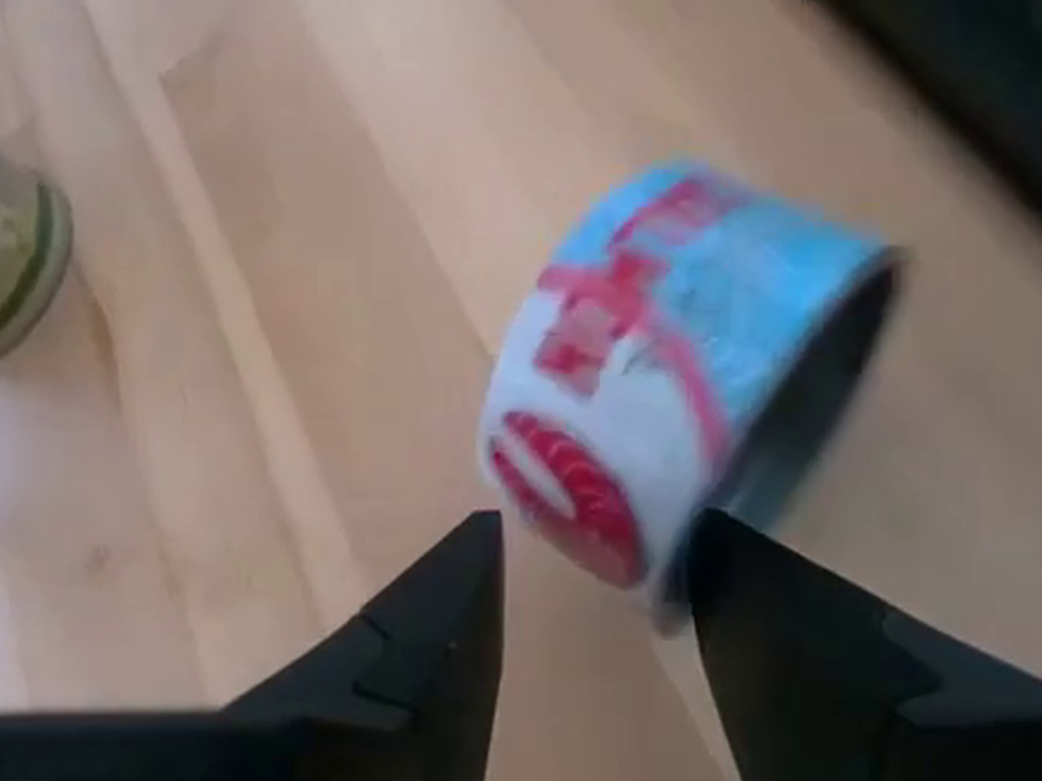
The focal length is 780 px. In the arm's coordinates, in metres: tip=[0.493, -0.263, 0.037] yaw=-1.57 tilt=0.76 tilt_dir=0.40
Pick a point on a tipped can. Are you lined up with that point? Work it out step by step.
Tipped can: pixel (683, 363)
Where the gripper would land if lowered straight down: (609, 552)
Offset right in the image ≈ 0.015 m
Offset up in the image ≈ 0.019 m
Image right, in the arm's axes = (cos(yaw), sin(yaw)) = (cos(-1.57), sin(-1.57)) = (0.001, -1.000)
Image up, in the arm's axes = (-sin(yaw), cos(yaw)) = (1.000, 0.001)
Move = offset right * image right + offset up * image up = 0.015 * (0.001, -1.000) + 0.019 * (1.000, 0.001) = (0.019, -0.015) m
New position = tip + move = (0.493, -0.263) + (0.019, -0.015) = (0.512, -0.278) m
Distance to move = sqrt(0.019^2 + (-0.015)^2) = 0.024 m
Lined up (within 0.02 m)? 0.024 >= 0.02, so no
